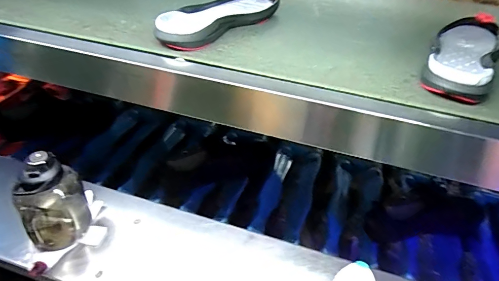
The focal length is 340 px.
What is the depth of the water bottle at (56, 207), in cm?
70.8
